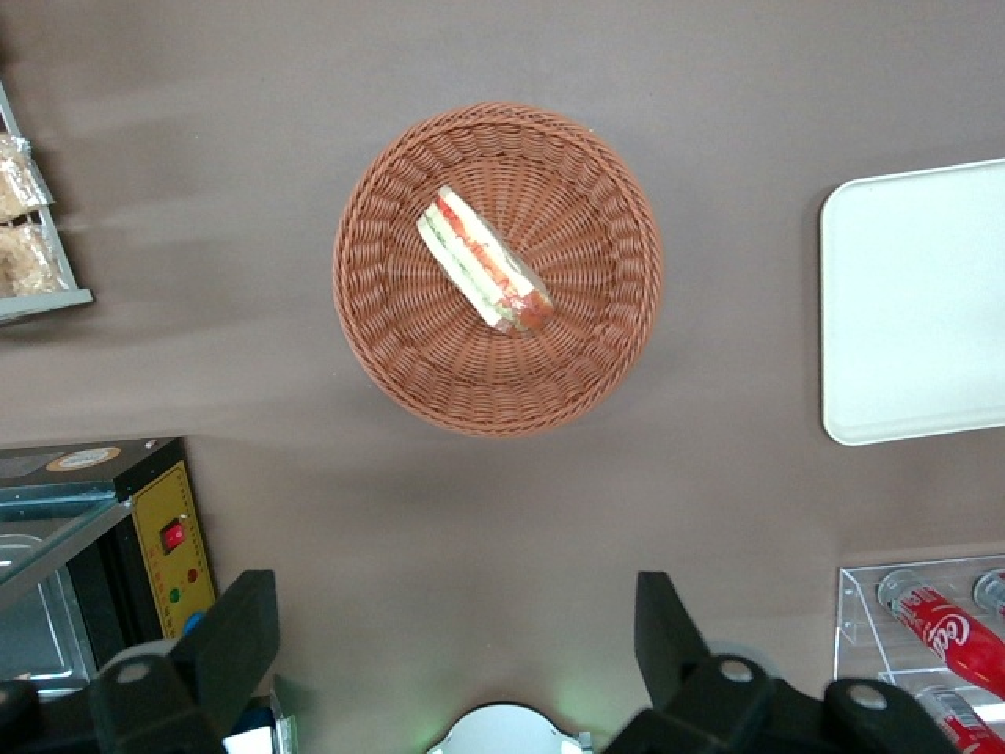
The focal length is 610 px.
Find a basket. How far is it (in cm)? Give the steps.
Position in the image: (394, 336)
Endpoints: (453, 112), (541, 428)
Span in the image = sqrt((541 - 453)**2 + (428 - 112)**2) = 328 px
Real span ~ 28.8 cm
Distance from the camera = focal length * real span / span in the image = 610 * 28.8 / 328 = 53.6 cm
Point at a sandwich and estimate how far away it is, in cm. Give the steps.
Position in the image: (482, 259)
Endpoints: (426, 208), (539, 329)
Span in the image = sqrt((539 - 426)**2 + (329 - 208)**2) = 166 px
Real span ~ 14.5 cm
Distance from the camera = focal length * real span / span in the image = 610 * 14.5 / 166 = 53.3 cm
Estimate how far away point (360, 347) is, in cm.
56.0
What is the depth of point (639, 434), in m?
0.634
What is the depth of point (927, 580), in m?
0.668
